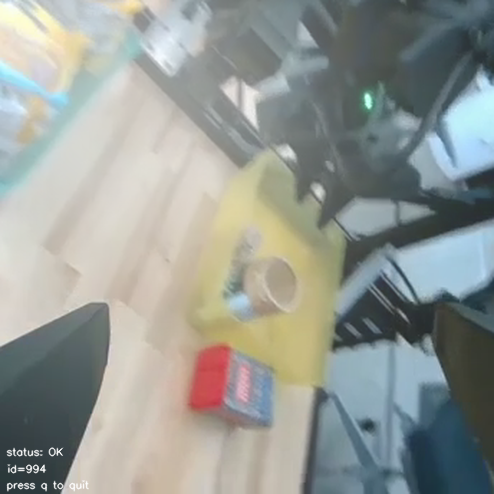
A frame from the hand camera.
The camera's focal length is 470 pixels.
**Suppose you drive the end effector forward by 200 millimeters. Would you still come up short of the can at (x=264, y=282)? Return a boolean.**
True

